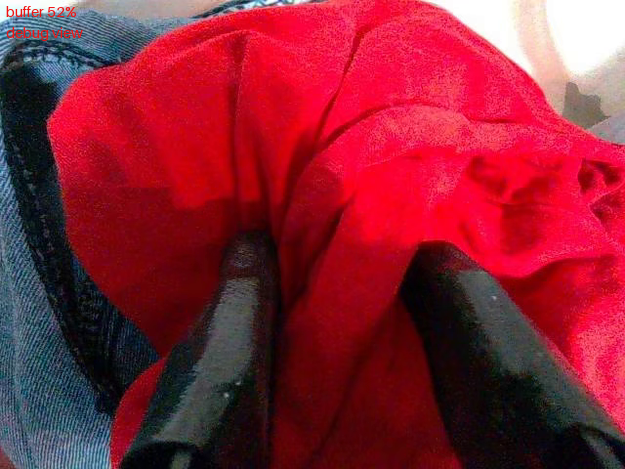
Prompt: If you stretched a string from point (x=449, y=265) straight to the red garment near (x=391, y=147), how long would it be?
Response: Approx. 2.6 centimeters

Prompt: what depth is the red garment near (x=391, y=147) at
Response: Approx. 8.1 centimeters

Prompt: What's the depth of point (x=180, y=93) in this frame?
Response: Approx. 8.9 centimeters

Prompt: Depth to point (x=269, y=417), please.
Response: Approx. 7.3 centimeters

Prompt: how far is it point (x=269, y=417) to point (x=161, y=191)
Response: Approx. 5.4 centimeters

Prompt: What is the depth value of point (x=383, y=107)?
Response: Approx. 8.7 centimeters

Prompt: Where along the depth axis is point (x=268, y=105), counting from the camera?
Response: Approx. 8.6 centimeters

